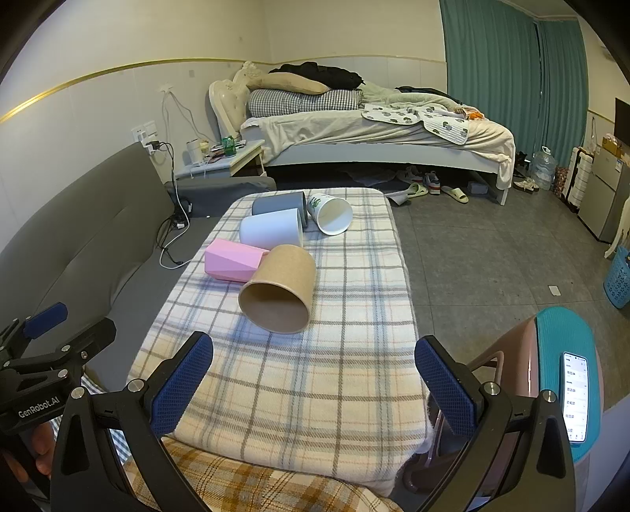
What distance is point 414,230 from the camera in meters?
1.270

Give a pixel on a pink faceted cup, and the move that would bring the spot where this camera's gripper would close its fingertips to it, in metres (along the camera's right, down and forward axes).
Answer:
[232, 262], offset (-0.122, -0.039, 0.218)

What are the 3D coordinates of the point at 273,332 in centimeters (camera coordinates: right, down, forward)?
(-5.3, 8.8, 30.3)

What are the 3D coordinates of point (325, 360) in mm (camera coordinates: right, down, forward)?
(13, 112, 266)

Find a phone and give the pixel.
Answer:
(571, 394)

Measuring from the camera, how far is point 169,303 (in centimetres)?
35.9

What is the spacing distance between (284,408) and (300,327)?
0.101m

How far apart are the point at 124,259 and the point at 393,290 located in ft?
3.056

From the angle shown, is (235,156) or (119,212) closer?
(119,212)

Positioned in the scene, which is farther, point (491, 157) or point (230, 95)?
point (230, 95)

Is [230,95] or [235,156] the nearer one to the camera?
[235,156]

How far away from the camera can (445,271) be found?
102.0cm

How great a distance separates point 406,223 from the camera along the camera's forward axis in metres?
1.335

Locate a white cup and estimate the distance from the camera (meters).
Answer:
[272,232], 0.386 meters

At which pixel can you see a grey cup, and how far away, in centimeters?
(278, 203), 44.0 centimeters

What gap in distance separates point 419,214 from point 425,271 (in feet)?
1.693

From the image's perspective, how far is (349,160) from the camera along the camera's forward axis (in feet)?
4.898

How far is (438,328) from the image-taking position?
81.5cm

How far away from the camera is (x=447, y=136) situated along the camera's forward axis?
1215mm

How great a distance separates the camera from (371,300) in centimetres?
32.6

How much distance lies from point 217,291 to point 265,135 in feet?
4.720
